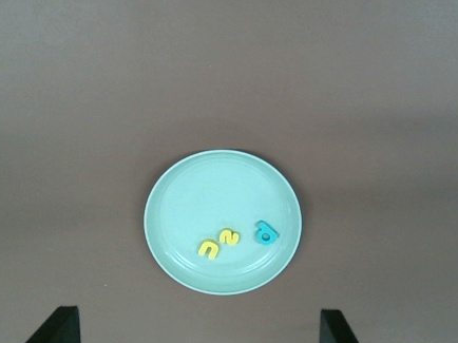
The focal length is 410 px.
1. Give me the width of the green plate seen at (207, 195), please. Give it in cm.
19.9
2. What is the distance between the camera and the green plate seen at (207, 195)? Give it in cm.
52.4
